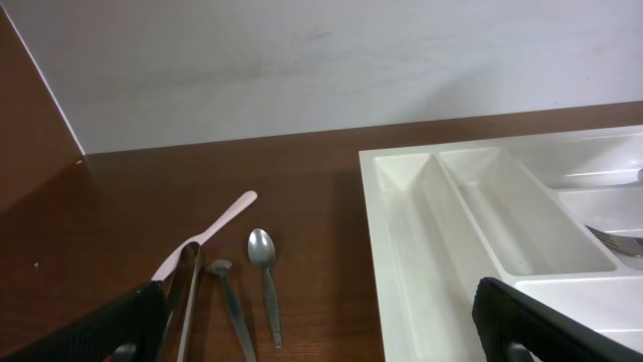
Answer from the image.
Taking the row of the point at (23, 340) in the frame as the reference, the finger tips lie above it.
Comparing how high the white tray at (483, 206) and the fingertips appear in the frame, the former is higher.
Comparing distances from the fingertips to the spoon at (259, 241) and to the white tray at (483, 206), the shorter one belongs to the spoon.
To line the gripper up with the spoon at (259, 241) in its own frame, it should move 6.4 cm left and 12.8 cm down.
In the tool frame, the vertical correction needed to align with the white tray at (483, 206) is 12.0 cm down.
